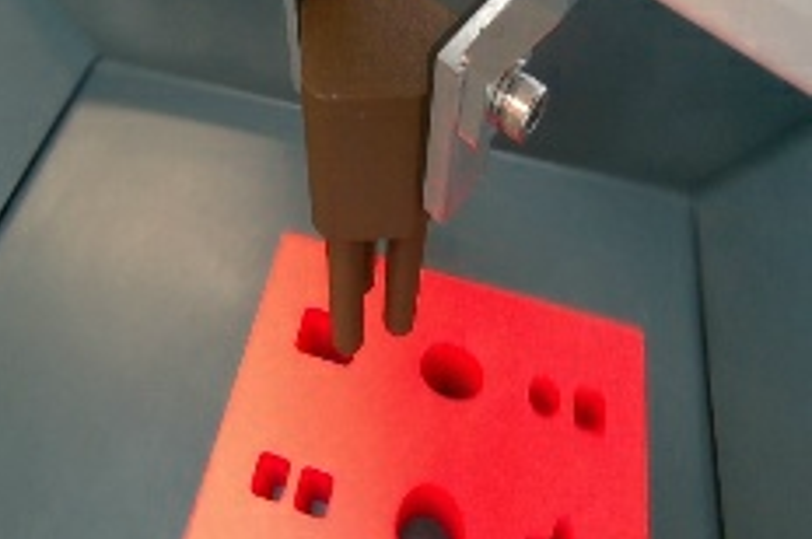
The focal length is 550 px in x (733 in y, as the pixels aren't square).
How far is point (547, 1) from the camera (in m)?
0.10
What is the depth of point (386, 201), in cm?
14.2
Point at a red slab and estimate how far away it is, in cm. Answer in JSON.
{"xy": [516, 425], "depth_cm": 30.4}
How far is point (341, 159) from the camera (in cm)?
13.1
